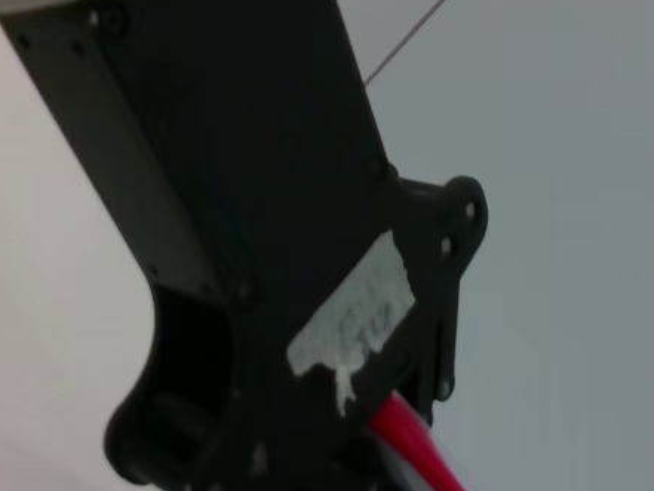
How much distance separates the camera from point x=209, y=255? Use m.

0.090 m

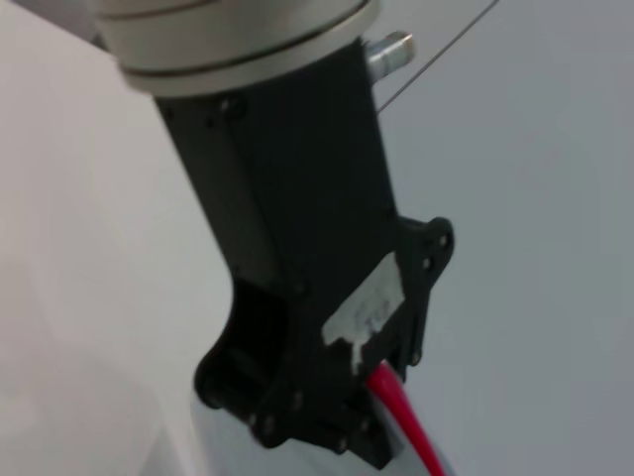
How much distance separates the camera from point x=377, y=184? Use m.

0.098 m

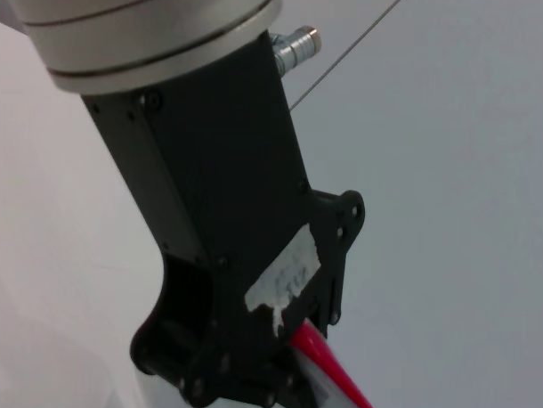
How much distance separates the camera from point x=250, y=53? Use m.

0.085 m

